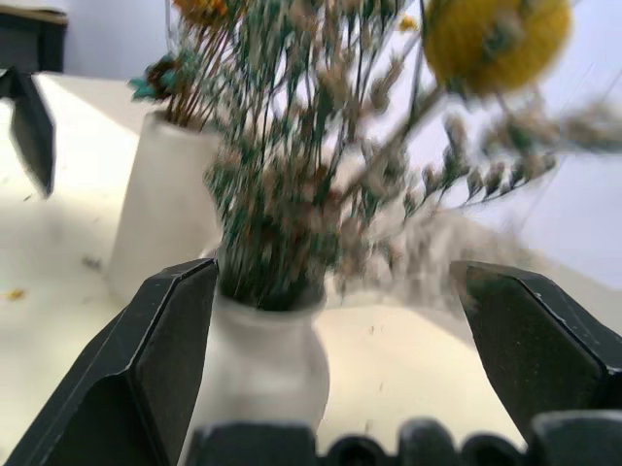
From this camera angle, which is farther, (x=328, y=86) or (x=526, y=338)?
(x=328, y=86)

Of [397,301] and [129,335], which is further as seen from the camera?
[397,301]

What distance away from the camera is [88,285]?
0.953 ft

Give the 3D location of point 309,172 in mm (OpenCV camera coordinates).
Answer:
(1, -17, 110)

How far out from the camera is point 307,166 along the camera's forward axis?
0.109 meters

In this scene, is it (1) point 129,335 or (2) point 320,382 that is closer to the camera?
(1) point 129,335

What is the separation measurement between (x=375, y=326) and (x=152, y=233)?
21.1 centimetres

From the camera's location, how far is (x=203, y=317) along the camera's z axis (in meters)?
0.090

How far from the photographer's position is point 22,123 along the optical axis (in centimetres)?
22.1

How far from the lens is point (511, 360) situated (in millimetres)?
78

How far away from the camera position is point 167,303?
7.0 cm

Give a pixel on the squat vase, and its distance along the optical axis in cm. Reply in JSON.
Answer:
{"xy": [263, 364], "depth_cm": 14.0}

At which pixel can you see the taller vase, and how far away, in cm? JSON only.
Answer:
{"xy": [160, 204], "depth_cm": 25.0}

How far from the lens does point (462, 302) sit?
3.86 inches

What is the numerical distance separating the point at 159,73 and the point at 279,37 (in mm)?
139

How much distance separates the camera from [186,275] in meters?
0.081

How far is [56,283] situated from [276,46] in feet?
0.843

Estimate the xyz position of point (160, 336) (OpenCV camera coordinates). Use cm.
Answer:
(-2.5, 1.8, 6.5)

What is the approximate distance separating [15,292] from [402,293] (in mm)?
348
